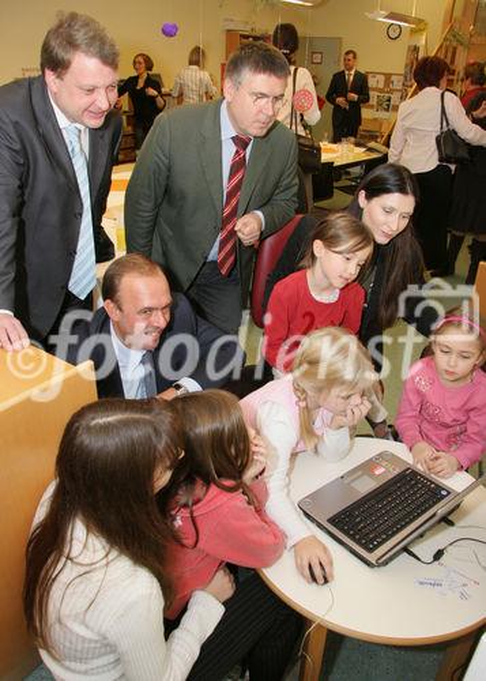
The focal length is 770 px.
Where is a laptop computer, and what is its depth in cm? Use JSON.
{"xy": [381, 507], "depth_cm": 164.4}
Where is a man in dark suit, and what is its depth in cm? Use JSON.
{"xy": [202, 184], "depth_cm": 228.4}
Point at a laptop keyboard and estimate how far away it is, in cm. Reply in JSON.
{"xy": [388, 508], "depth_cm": 164.1}
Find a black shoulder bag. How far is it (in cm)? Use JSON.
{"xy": [304, 142], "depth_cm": 422.4}
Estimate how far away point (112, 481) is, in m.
1.32
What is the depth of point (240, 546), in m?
1.52
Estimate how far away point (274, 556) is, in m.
1.55
